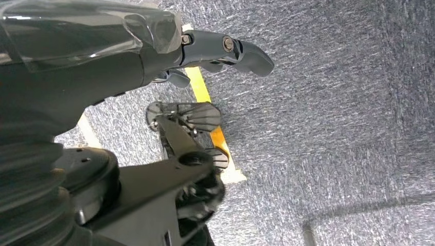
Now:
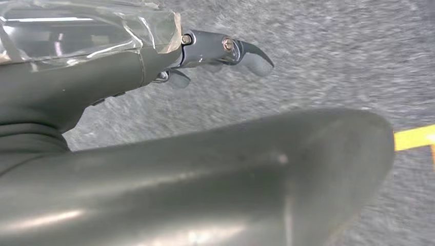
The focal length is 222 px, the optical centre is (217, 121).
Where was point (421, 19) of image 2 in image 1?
out of view
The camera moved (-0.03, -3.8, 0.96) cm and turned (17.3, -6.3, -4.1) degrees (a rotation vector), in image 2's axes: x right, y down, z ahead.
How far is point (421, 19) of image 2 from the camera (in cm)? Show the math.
In image 1: out of view, so can't triangulate
Depth by eye ≈ 17.8 cm
